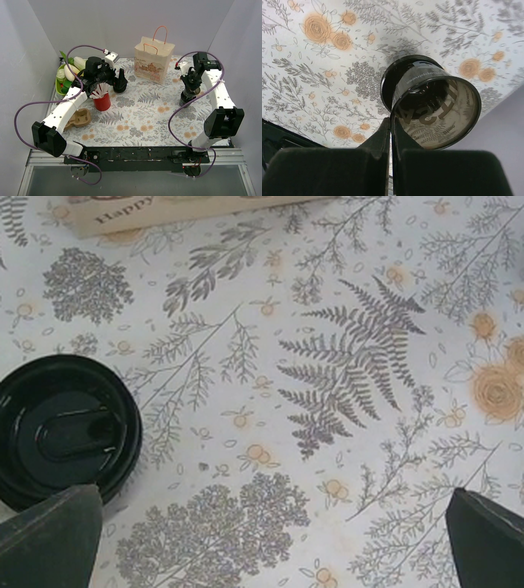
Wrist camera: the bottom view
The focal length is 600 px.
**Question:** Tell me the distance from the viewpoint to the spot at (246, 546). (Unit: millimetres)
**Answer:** 395 millimetres

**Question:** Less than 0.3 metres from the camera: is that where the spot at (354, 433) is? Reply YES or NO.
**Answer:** NO

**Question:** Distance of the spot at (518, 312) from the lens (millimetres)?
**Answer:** 483 millimetres

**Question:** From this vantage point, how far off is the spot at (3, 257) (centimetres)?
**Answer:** 43.3 centimetres

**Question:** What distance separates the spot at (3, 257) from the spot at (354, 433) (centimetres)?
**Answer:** 27.9 centimetres

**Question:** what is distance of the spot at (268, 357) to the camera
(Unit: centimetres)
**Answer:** 43.9 centimetres

